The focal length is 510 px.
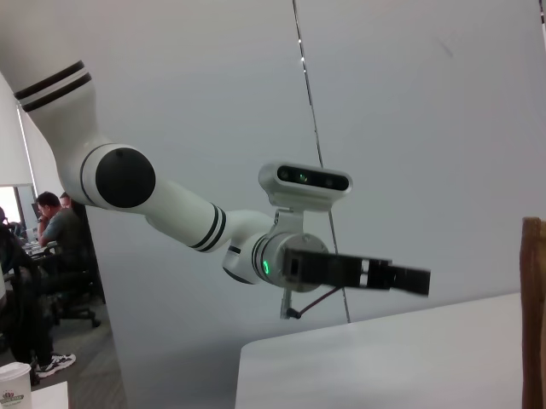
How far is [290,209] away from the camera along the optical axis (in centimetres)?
52.5

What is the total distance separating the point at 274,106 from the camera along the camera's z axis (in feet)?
2.791

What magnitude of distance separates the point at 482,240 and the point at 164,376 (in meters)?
0.593

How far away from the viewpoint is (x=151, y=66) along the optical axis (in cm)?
83.2

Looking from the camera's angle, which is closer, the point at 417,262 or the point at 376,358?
the point at 376,358

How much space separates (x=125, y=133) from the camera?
2.754ft

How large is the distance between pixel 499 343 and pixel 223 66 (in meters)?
0.581

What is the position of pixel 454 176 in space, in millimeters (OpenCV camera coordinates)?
(298, -49, 883)

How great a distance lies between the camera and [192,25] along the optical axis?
2.723 ft

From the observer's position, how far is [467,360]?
669 mm

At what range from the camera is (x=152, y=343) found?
2.886 feet

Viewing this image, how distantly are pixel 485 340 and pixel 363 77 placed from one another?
44.6 centimetres

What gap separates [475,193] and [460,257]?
0.371ft

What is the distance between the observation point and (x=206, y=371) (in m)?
0.890

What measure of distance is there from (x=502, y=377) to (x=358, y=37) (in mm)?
550

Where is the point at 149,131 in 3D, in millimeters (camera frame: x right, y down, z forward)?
(-210, -121, 842)

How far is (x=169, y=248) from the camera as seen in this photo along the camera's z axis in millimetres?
865

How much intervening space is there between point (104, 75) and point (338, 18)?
387mm

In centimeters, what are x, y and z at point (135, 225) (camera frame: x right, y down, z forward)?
(-23.8, 3.3, 85.8)

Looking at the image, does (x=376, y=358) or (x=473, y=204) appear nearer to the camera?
(x=376, y=358)
